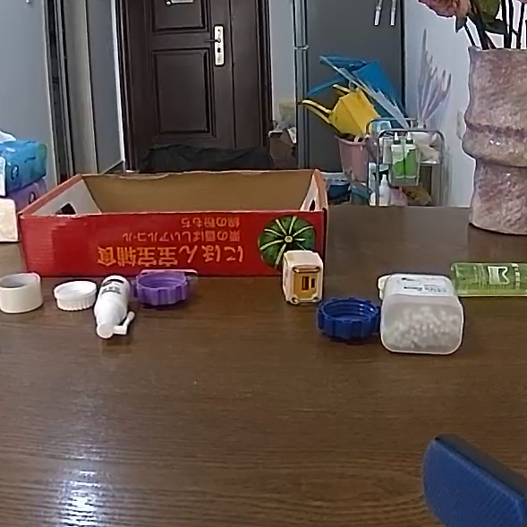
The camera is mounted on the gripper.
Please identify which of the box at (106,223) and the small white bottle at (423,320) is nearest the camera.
The small white bottle.
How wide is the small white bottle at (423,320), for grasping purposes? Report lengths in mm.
Around 64 millimetres.
